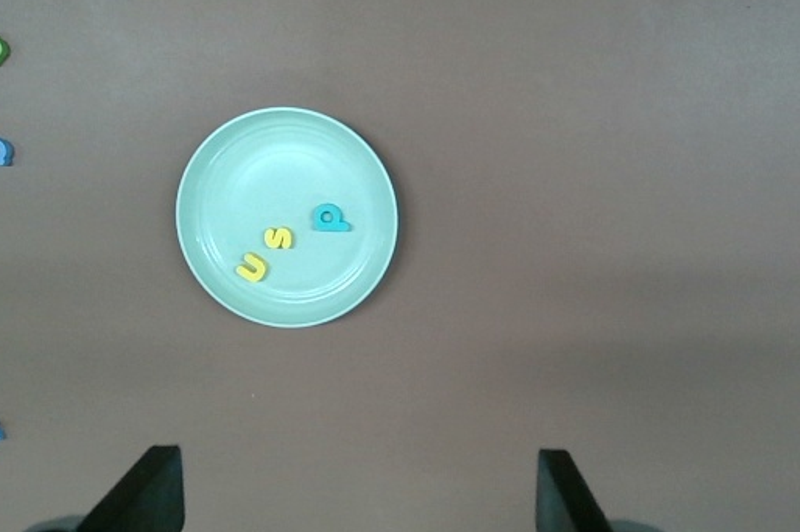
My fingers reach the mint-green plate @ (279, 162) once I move 0.100m left, 0.088m up and 0.398m forward.
